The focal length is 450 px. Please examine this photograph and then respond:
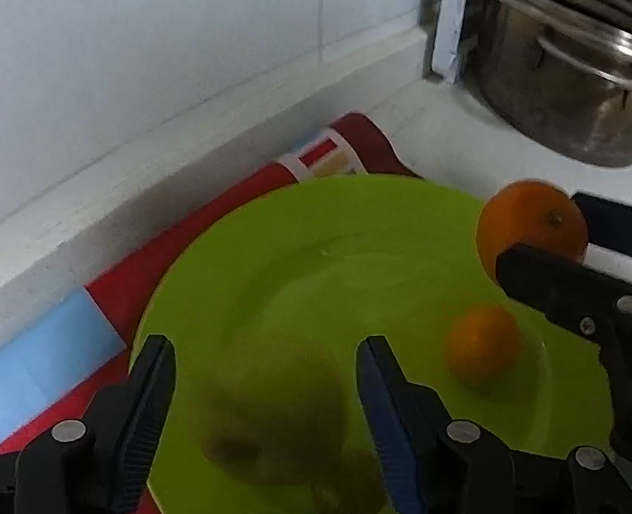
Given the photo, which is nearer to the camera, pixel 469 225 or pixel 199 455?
pixel 199 455

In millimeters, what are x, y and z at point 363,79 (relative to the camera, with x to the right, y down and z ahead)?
(36, -126, 305)

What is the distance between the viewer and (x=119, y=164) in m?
0.203

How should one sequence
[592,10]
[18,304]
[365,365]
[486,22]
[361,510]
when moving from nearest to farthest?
[365,365]
[361,510]
[18,304]
[592,10]
[486,22]

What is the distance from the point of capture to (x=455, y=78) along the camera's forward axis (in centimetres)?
37.1

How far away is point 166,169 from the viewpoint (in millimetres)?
216

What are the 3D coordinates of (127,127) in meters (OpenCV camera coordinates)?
(-0.091, -0.062, 0.198)

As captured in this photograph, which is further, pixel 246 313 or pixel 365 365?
pixel 246 313

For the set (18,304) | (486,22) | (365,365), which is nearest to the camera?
(365,365)

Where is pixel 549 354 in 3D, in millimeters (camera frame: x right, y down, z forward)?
(113, 47, 192)

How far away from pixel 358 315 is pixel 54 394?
0.148 m

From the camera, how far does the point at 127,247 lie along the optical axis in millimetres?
213

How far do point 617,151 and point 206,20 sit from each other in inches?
12.28

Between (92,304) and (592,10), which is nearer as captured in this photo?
(92,304)

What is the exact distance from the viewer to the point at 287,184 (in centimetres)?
24.5

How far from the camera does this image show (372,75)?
0.310 metres

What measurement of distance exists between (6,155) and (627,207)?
24.3 centimetres

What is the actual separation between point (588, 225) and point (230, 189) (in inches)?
7.01

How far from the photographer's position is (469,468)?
2.76 inches

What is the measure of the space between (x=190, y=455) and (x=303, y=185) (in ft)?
0.490

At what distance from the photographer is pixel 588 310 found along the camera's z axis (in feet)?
0.332

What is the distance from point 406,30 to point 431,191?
0.174 metres

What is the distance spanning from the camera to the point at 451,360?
187 millimetres
